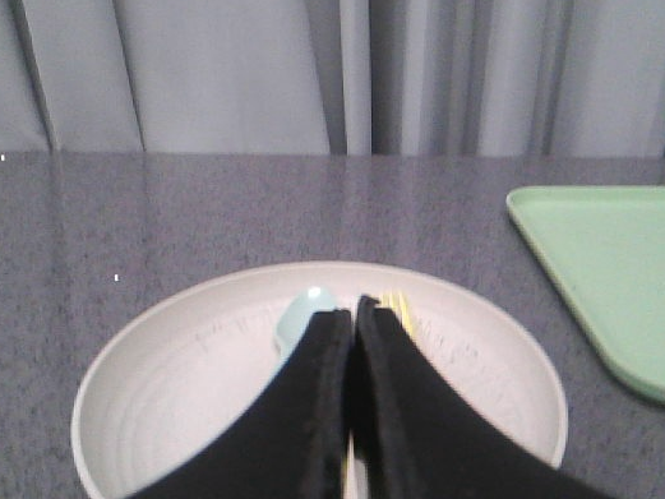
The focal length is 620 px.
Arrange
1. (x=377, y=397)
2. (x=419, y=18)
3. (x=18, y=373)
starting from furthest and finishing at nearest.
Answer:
(x=419, y=18), (x=18, y=373), (x=377, y=397)

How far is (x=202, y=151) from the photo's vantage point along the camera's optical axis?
0.661m

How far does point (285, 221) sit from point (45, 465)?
264 millimetres

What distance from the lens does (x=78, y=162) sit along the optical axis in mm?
631

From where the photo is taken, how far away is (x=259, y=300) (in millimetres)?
353

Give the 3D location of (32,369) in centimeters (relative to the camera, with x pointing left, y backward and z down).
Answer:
(14.9, -32.3, 5.9)

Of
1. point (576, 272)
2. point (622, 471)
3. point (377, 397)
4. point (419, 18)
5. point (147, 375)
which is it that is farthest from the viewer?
point (419, 18)

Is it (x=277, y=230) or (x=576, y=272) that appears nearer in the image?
(x=576, y=272)

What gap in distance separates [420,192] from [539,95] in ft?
0.673

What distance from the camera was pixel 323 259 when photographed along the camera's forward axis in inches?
17.02

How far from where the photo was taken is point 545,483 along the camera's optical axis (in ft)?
0.214

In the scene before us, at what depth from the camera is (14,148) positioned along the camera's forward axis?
26.00 inches

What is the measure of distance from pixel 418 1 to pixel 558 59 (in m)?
0.167

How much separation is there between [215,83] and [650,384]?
1.606 feet

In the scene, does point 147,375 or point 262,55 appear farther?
point 262,55

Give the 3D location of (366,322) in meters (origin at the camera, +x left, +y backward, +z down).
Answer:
(-0.006, -0.117, 0.013)

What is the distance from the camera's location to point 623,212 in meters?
0.494

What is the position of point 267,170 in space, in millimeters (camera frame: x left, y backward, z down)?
(64, -609, -77)

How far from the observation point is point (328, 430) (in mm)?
80

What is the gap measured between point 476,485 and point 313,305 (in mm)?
285

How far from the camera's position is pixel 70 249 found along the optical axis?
44.7cm

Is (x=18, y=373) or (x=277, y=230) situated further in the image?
(x=277, y=230)

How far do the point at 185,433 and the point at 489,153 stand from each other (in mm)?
480
